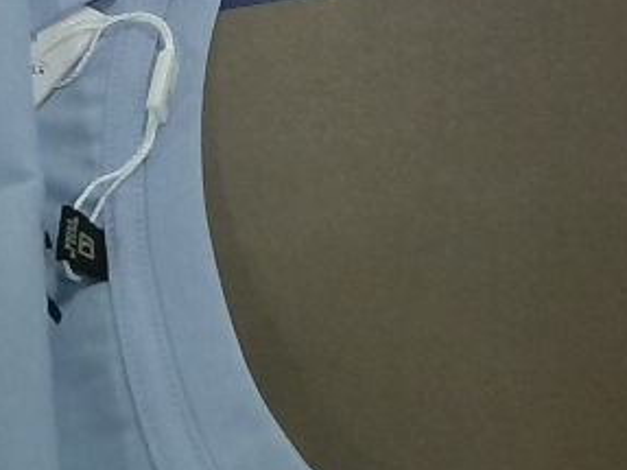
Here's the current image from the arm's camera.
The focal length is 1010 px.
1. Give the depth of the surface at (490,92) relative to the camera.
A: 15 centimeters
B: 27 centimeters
B
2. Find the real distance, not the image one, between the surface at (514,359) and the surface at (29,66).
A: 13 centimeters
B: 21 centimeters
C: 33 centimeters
A
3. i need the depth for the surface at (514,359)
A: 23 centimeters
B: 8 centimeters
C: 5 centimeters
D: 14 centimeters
A
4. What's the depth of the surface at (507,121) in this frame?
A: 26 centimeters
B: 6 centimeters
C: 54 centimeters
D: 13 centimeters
A
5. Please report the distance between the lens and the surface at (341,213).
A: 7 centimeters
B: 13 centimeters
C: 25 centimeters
C
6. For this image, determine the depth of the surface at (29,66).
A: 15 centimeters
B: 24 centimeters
B
